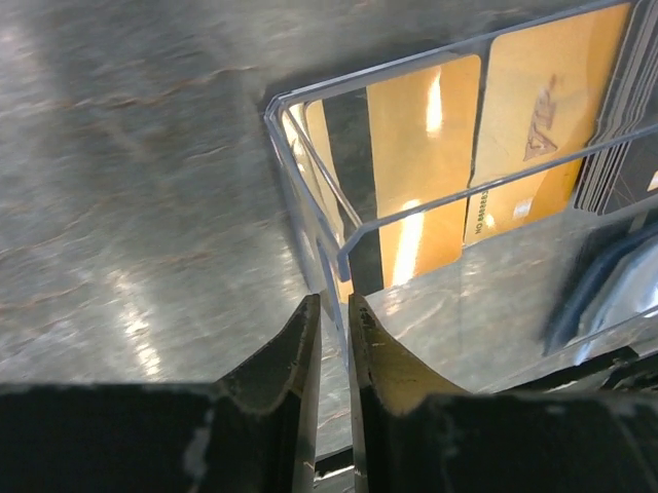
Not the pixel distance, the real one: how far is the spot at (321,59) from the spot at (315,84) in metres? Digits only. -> 0.007
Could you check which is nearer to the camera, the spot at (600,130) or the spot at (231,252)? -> spot at (231,252)
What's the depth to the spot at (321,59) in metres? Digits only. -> 0.121
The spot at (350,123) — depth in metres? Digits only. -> 0.132
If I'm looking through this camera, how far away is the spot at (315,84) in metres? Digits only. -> 0.125
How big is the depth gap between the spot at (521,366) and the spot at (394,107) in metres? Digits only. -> 0.185
